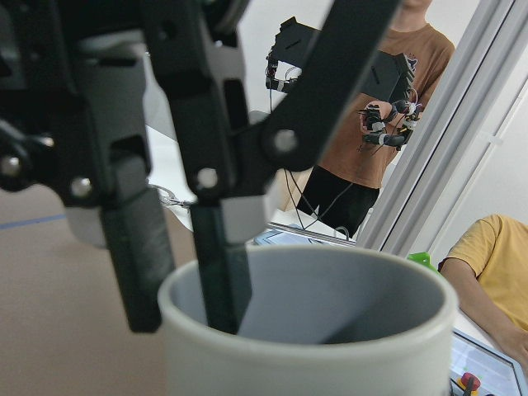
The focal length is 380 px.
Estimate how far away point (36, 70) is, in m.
0.086
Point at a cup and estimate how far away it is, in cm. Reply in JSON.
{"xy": [341, 321], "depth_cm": 15.0}
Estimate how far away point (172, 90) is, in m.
0.085
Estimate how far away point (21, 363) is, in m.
0.325
